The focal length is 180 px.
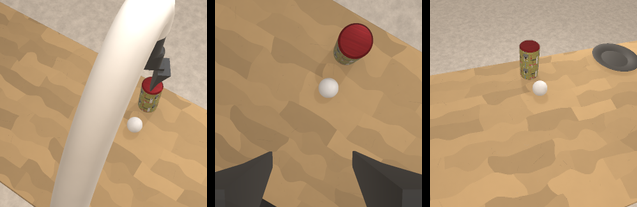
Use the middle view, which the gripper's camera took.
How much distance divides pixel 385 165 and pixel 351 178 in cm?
43.0

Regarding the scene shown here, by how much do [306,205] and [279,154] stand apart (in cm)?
16.5

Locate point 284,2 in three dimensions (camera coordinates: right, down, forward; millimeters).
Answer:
(-86, -255, 450)

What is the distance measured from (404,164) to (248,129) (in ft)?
1.421

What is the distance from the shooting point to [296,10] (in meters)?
0.452

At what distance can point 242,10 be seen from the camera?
0.452 meters

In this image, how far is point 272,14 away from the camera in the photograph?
45.3cm

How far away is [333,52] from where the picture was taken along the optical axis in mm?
462

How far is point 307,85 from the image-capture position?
1.548 ft

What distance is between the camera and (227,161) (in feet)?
1.628

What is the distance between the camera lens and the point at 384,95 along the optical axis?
0.473 metres

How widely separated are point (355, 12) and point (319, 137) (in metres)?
1.140

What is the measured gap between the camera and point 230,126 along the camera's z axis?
0.485 metres

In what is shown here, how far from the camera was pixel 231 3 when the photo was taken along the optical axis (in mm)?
450

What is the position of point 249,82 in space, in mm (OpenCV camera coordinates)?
(-184, -57, 472)

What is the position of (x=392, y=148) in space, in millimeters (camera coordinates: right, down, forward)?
(194, 119, 488)
